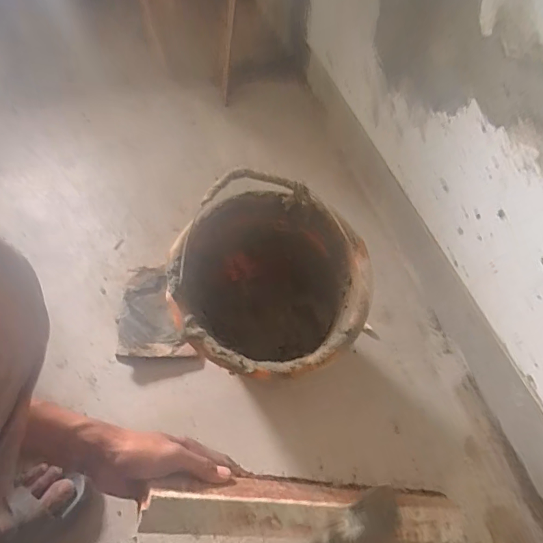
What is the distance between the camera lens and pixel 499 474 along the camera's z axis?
0.537 m

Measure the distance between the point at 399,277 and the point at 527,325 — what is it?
0.259 metres

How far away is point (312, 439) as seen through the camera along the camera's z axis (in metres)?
0.562

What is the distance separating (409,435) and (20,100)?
1.135 metres

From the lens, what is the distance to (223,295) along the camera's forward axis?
65.8 centimetres

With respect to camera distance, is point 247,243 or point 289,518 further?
point 247,243

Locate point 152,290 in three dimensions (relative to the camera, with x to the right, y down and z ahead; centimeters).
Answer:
(-19.7, 3.2, 67.6)

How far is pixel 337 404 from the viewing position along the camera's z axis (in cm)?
58.7

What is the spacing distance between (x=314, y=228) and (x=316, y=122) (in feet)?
2.112

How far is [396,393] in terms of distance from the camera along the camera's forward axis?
1.924 feet

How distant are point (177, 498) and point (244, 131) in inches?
35.74

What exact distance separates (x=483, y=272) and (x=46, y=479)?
607 millimetres

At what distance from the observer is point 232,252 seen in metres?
0.624

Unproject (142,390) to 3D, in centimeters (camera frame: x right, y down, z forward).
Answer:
(-18.8, 17.2, 59.4)

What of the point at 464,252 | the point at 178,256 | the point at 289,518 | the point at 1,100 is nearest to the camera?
the point at 289,518

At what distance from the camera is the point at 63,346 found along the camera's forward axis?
63.0 cm

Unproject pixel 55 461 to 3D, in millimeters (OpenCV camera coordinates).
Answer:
(-204, 180, 384)

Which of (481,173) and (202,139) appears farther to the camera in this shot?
(202,139)

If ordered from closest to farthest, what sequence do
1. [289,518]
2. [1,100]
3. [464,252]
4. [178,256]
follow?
1. [289,518]
2. [178,256]
3. [464,252]
4. [1,100]

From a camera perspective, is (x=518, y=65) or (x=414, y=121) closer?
(x=518, y=65)

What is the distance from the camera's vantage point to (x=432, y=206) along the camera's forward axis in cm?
63.3

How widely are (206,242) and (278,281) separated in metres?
0.130

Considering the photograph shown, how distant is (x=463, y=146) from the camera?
536 mm
